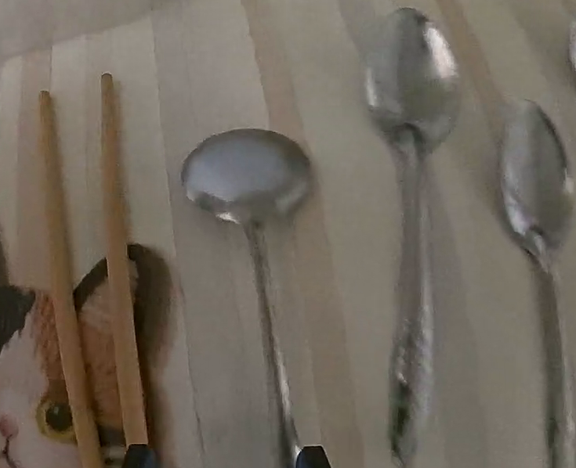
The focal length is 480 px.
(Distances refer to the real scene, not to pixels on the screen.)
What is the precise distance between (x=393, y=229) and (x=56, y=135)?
0.447 ft

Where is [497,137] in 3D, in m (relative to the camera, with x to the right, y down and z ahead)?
(0.087, -0.043, 0.187)

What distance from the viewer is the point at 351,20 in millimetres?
204

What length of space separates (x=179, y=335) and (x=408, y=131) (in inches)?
4.46

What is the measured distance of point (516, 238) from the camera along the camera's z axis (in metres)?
0.172

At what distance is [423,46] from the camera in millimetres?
184

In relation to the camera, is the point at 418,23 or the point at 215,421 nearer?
the point at 215,421

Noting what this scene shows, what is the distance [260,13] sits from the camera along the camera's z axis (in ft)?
0.667

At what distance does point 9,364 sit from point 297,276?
10.8 cm

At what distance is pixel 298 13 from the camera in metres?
0.204

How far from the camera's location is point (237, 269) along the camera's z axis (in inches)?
6.42

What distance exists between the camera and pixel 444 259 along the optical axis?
0.550ft

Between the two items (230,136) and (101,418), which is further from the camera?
(230,136)

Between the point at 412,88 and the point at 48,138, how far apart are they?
0.471 ft

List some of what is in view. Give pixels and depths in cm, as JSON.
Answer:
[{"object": "round-bowled spoon", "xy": [255, 242], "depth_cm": 16.6}]

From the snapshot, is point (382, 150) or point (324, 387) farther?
point (382, 150)

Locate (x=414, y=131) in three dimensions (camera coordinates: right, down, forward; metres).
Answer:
(0.048, -0.041, 0.180)

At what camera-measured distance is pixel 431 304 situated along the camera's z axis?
6.33 inches
